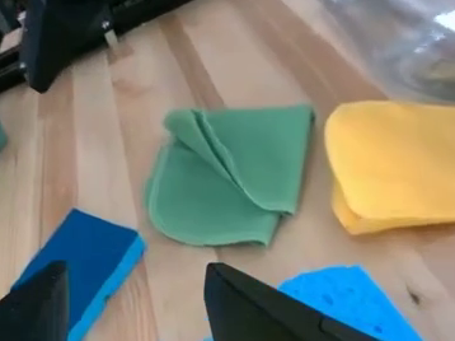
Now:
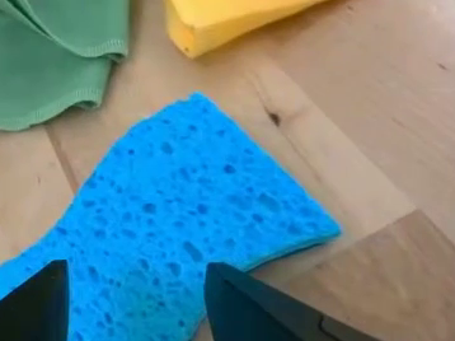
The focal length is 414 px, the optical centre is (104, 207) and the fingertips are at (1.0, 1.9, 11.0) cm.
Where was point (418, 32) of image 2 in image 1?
out of view
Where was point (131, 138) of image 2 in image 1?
[298, 282]
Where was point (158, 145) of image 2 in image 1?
[320, 294]
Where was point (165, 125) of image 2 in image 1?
[328, 281]
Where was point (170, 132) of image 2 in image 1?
[332, 288]
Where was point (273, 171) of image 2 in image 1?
[414, 339]
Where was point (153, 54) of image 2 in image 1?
[313, 219]
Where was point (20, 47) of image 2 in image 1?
[203, 182]
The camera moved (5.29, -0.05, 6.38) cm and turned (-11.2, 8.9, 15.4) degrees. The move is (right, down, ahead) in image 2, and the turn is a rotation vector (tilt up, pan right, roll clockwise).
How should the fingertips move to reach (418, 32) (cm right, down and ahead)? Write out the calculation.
Match in image 1: out of view, so can't triangulate
Estimated depth: about 13.1 cm
Right of the camera: about 10.1 cm
Down from the camera: about -5.6 cm
Offset = (right, down, depth) - fingertips = (10.1, -5.6, 13.1) - (1.0, 1.9, 11.0) = (9.1, -7.5, 2.1) cm
Between the fingers? no
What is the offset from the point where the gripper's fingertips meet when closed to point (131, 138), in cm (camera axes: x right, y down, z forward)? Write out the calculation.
Match in image 1: (298, 282)
Lens distortion: small
Without the rotation = (298, 282) rotated by (11.2, -8.9, -15.4) degrees = (226, 157)
Disparity in x = 226 - 131 = 95 px
Pixels from centre = 226 - 104 = 122 px
Depth = (focal length * move right - pixels from centre * move ahead) / disparity = (414 * 5.29 - 122 * 6.38) / 95 = (2190.06 - 778.36) / 95 = 1411.7 / 95 = 14.9 cm
Right of the camera = (x - centre x) * depth / focal length = (131 - 104) * 14.9 / 414 = 1.0 cm
Down from the camera = (y - centre y) * depth / focal length = (138 - 207) * 14.9 / 414 = -2.5 cm
Offset = (right, down, depth) - fingertips = (1.0, -2.5, 14.9) - (1.0, 1.9, 11.0) = (0.0, -4.4, 3.9) cm
Between the fingers? no
